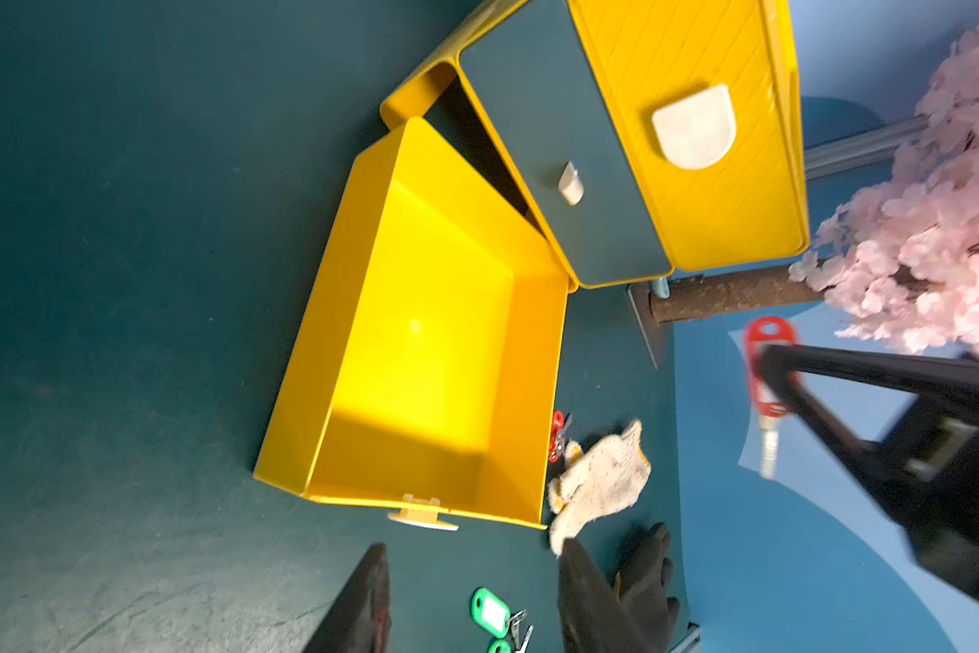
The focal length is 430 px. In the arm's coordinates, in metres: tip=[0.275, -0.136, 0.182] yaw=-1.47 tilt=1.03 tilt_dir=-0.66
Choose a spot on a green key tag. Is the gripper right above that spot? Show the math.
Green key tag: at (490, 612)
Going straight down, the gripper lands at: (214, 460)
Error right in the picture ≈ 0.203 m
Error up in the picture ≈ -0.124 m
Picture right, in the arm's axes = (cos(yaw), sin(yaw)) = (cos(-1.47), sin(-1.47)) = (0.101, -0.995)
Picture up, in the arm's axes = (-sin(yaw), cos(yaw)) = (0.995, 0.101)
Move = error right * picture right + error up * picture up = 0.203 * (0.101, -0.995) + (-0.124) * (0.995, 0.101) = (-0.103, -0.215) m
Target = tip + move = (0.275, -0.136) + (-0.103, -0.215) = (0.172, -0.351) m
Distance to move = sqrt((-0.103)^2 + (-0.215)^2) = 0.238 m
Lined up (within 0.02 m)? 0.238 >= 0.02, so no
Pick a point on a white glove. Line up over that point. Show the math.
White glove: at (604, 480)
Going straight down, the gripper lands at: (214, 460)
Error right in the picture ≈ 0.381 m
Error up in the picture ≈ -0.059 m
Picture right, in the arm's axes = (cos(yaw), sin(yaw)) = (cos(-1.47), sin(-1.47)) = (0.101, -0.995)
Picture up, in the arm's axes = (-sin(yaw), cos(yaw)) = (0.995, 0.101)
Move = error right * picture right + error up * picture up = 0.381 * (0.101, -0.995) + (-0.059) * (0.995, 0.101) = (-0.020, -0.385) m
Target = tip + move = (0.275, -0.136) + (-0.020, -0.385) = (0.255, -0.521) m
Distance to move = sqrt((-0.020)^2 + (-0.385)^2) = 0.386 m
Lined up before the move (within 0.02 m)? 0.386 >= 0.02, so no
